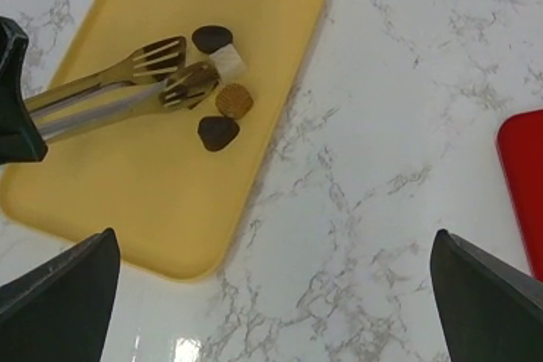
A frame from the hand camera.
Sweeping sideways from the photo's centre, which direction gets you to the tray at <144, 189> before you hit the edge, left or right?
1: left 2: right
1
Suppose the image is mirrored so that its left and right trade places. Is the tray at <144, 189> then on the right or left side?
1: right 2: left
1
